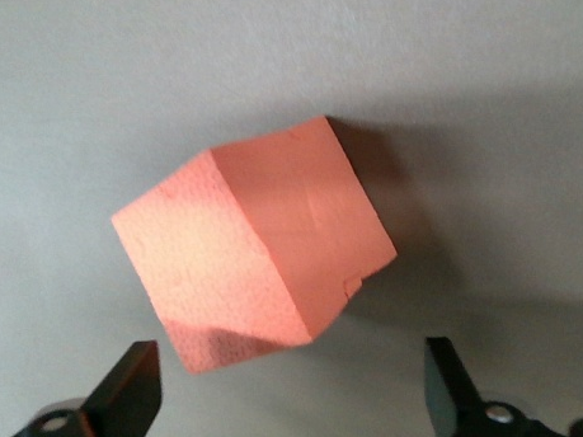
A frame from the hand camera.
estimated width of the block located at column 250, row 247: 5.7 centimetres
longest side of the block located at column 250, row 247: 8.0 centimetres
